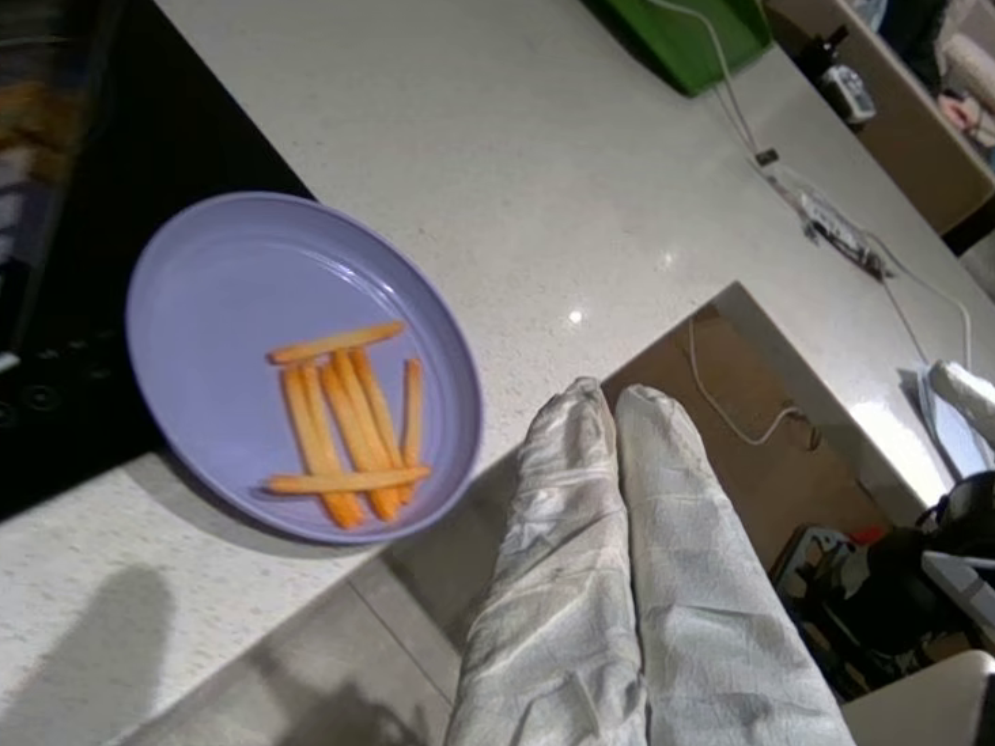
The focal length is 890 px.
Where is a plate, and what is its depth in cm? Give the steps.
Position in the image: (224, 306)
Opposite edges: (172, 219), (433, 522)
Size in the image = √((433 - 172)² + (522 - 219)²) = 400 px
Physical size ≈ 19.2 cm
Distance = focal length · physical size / size in the image = 890 · 19.2 / 400 = 42.7 cm
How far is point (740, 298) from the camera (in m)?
0.851
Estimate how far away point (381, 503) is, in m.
0.448
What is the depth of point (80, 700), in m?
0.335
